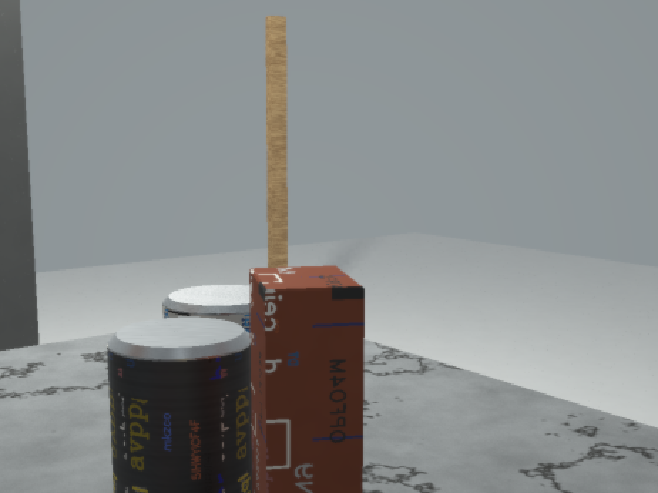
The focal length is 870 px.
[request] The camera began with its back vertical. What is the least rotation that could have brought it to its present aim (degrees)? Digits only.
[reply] 8
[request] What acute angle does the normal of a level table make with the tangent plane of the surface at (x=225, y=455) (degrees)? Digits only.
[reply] 0
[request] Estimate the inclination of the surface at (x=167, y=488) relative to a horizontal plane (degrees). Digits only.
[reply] 90
